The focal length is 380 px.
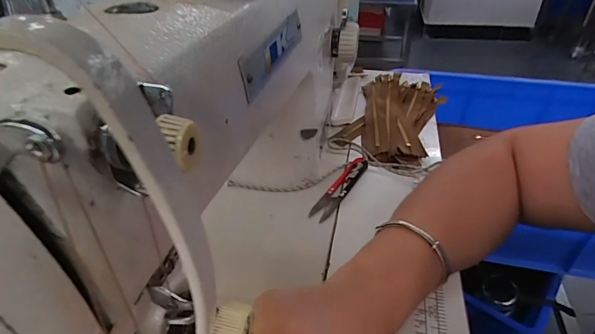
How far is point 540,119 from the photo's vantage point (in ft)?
2.537

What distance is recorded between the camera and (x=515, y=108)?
0.782 m

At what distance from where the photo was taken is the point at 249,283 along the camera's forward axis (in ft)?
1.042

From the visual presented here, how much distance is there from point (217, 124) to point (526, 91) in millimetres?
803

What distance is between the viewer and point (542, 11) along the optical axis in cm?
234.0

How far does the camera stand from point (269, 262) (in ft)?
1.108

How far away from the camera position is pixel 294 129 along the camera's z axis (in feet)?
1.203

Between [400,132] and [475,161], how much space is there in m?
0.140

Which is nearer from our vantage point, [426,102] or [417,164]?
[417,164]

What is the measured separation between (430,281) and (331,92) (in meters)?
0.281

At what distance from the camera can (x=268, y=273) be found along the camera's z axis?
0.330 m

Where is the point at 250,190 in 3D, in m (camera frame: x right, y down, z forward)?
(-0.051, 0.026, 0.409)

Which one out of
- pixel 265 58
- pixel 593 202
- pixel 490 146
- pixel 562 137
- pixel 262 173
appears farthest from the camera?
pixel 262 173

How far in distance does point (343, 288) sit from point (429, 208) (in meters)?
0.109

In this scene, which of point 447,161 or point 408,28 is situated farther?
point 408,28

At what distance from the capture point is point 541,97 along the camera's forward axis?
2.517 ft

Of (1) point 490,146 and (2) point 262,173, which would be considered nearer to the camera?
(1) point 490,146

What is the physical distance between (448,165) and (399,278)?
145 millimetres

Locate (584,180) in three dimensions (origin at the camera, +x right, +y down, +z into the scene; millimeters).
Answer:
(213, 10, 279)

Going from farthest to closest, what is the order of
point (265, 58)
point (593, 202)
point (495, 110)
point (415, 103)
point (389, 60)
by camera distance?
point (389, 60)
point (495, 110)
point (415, 103)
point (593, 202)
point (265, 58)

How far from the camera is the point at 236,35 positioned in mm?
182

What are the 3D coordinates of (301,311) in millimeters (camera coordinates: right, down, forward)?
(2, 86, 222)

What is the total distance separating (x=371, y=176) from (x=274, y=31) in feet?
0.796
